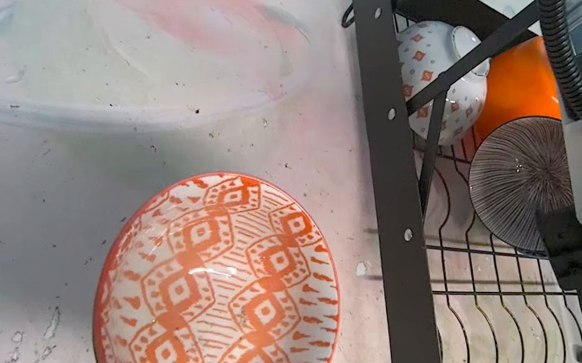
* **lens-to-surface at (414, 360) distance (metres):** 0.265
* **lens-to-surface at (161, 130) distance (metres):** 0.311
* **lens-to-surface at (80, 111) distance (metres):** 0.293
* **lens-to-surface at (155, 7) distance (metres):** 0.348
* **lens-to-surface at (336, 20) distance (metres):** 0.437
